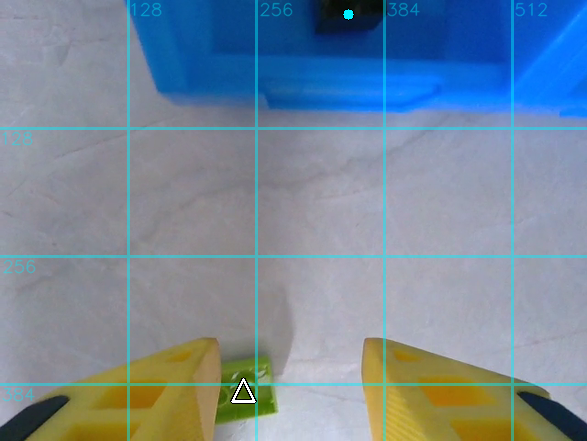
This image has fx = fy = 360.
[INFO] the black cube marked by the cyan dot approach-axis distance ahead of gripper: 12.8 cm
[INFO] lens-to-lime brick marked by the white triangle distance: 20.3 cm
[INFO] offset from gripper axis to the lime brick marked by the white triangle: Left by 2.6 cm, then down by 10.3 cm
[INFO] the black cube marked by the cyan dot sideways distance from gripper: Right by 2.9 cm
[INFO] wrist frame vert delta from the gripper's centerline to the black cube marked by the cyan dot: Up by 8.6 cm
